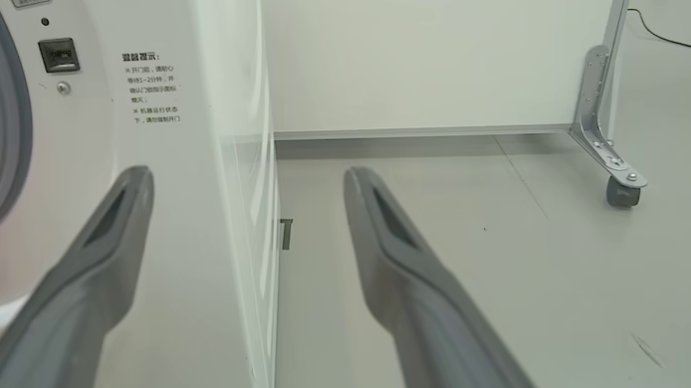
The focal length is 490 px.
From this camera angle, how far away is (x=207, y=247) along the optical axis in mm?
320

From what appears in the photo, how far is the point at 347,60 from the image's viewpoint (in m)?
0.875

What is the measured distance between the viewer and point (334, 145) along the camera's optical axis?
42.88 inches

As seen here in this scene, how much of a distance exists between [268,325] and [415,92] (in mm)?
553

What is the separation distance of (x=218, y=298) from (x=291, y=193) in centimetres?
57.4

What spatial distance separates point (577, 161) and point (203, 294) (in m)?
0.871

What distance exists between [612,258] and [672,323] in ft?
0.409

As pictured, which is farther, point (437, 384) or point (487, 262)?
point (487, 262)

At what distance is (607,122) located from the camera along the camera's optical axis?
99.6 centimetres

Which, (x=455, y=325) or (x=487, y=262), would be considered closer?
(x=455, y=325)

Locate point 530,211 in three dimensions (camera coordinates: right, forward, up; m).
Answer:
(0.293, 0.888, -0.027)

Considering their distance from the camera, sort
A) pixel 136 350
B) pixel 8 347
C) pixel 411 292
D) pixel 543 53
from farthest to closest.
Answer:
pixel 543 53 → pixel 136 350 → pixel 411 292 → pixel 8 347

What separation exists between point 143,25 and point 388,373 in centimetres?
50.0

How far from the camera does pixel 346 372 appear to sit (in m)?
0.605

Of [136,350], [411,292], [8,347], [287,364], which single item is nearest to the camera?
[8,347]

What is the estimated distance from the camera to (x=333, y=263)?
76.8 centimetres

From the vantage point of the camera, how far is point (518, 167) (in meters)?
1.009

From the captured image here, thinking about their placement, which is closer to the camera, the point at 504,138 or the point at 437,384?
the point at 437,384

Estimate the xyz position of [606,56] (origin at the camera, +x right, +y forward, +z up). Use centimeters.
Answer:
(42.8, 91.9, 23.3)

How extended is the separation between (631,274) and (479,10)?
0.452 metres

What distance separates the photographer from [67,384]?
0.057 m

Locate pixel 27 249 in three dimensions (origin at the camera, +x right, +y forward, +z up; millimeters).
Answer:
(-238, 325, -43)

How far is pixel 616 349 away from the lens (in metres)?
0.657
